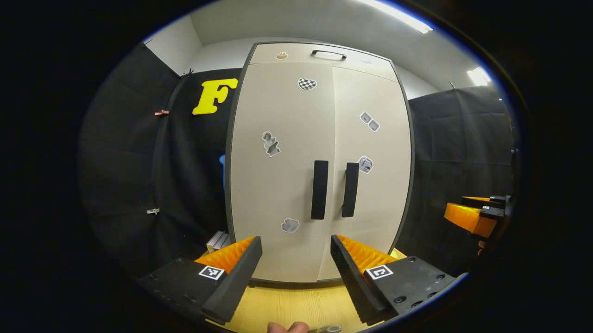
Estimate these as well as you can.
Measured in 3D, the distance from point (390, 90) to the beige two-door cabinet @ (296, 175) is 16.7 inches.
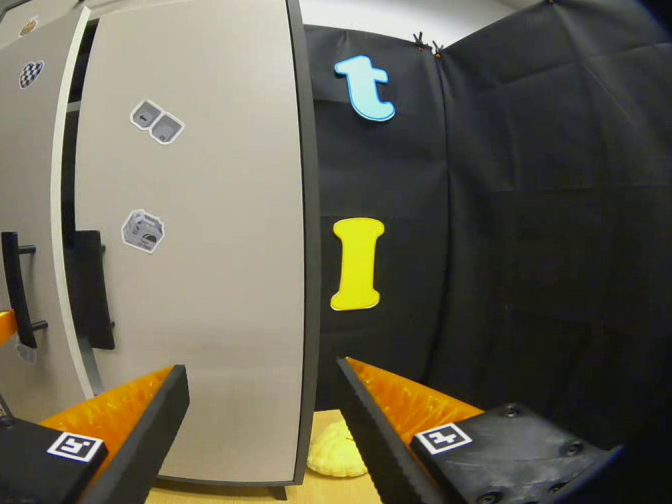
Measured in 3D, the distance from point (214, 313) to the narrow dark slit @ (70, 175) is 9.8 inches.
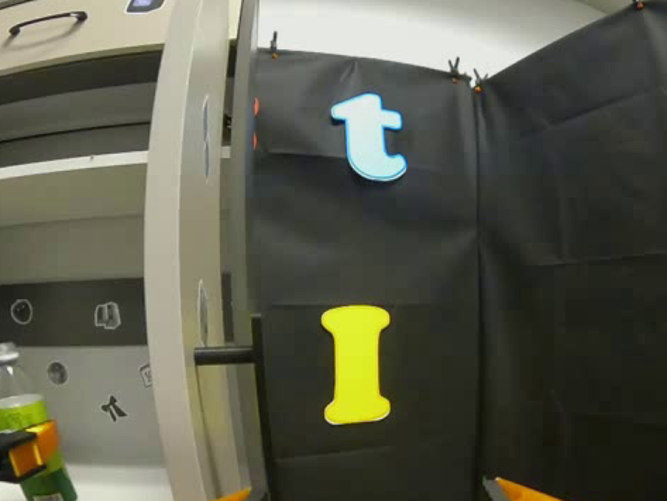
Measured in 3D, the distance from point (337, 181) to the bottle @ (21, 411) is 39.3 inches.
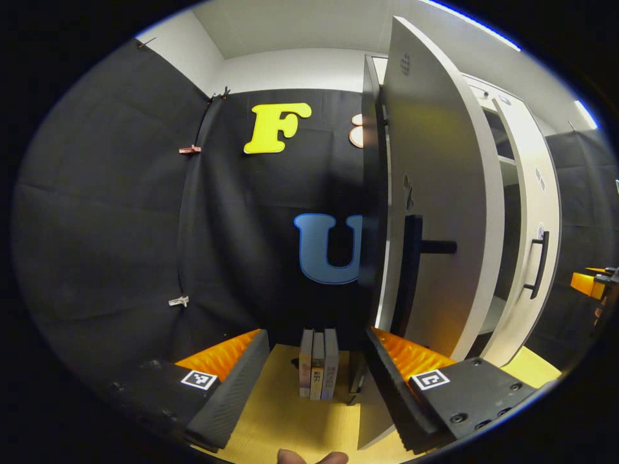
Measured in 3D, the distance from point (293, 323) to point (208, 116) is 49.5 inches.
